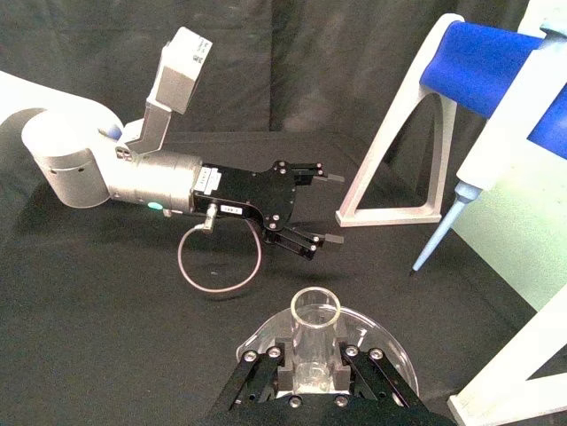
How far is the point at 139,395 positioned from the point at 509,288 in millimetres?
427

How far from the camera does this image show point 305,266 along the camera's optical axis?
430 mm

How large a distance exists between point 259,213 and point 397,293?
20.1cm

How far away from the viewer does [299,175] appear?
37.3 cm

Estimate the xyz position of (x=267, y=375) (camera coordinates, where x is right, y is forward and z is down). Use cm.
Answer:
(-0.6, 12.9, 6.0)

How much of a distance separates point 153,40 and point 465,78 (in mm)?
538

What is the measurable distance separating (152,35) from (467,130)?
681 mm

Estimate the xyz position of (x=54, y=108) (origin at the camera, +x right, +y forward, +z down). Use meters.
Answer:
(-0.216, 0.328, -0.099)

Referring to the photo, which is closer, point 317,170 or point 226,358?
point 226,358

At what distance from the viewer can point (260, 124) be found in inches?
30.20

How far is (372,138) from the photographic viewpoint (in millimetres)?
848

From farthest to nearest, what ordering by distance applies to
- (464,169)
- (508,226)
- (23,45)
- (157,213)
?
(508,226), (23,45), (157,213), (464,169)

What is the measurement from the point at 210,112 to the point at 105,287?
462mm

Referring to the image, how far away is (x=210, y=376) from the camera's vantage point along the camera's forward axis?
0.30 m

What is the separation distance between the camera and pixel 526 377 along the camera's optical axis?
0.25 meters

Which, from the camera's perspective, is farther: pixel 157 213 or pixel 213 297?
pixel 157 213

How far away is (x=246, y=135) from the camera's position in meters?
0.75

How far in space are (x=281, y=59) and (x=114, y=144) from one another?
1.605 feet

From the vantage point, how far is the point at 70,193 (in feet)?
1.09

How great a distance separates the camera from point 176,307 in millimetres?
360

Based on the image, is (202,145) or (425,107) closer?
(202,145)

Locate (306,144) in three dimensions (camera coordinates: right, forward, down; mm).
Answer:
(50, 743, -148)

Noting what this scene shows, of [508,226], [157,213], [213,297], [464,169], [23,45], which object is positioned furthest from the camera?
[508,226]
